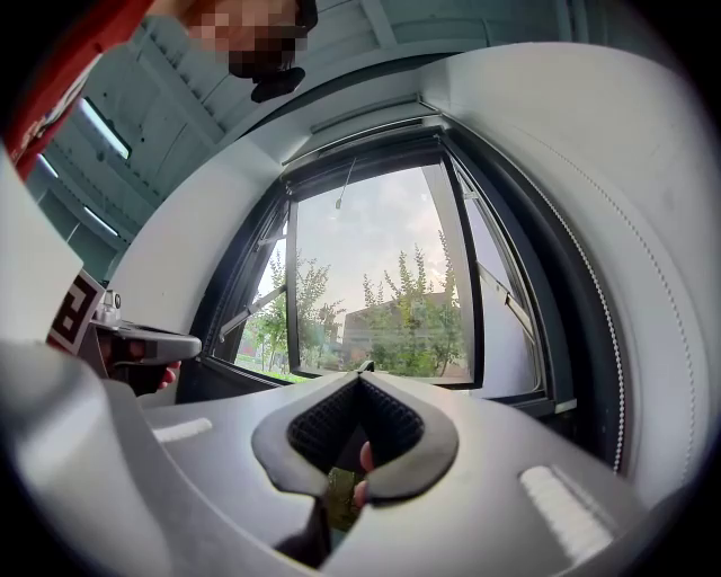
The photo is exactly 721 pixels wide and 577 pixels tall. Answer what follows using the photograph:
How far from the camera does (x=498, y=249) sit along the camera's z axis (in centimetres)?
31.9

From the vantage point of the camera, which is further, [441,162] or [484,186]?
[441,162]

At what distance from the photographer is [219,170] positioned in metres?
0.40

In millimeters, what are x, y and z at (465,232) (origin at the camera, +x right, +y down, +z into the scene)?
(317, -164, 444)

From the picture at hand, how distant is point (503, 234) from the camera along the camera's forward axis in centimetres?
22.5

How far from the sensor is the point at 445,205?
1.673 ft

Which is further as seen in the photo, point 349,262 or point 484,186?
point 349,262

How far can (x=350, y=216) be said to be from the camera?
24.86 inches

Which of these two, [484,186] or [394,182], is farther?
[394,182]

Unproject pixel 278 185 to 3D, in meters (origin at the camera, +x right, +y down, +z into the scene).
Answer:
(-0.353, -0.459, 0.658)

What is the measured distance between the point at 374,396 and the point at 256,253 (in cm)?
62.1

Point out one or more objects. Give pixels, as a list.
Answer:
- thin cord (348, 175)

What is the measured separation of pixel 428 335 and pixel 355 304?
0.26 metres

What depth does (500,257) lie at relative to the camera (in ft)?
1.03

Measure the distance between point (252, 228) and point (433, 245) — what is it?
24.13 inches

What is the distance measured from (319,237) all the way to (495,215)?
0.59m

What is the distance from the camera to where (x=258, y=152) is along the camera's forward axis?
0.55 metres

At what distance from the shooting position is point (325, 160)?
1.933 ft
